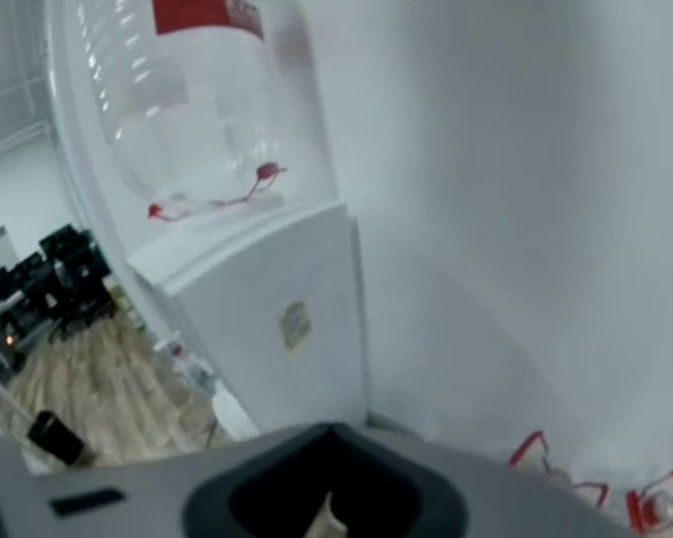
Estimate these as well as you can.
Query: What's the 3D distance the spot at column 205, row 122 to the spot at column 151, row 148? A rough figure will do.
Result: 10 centimeters
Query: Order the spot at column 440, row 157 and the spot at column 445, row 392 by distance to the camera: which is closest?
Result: the spot at column 440, row 157
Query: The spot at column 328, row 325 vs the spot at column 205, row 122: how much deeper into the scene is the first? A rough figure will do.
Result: 13 centimeters
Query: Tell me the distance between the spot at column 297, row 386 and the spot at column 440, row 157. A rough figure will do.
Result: 38 centimeters
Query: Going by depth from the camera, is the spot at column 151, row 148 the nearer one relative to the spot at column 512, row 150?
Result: no
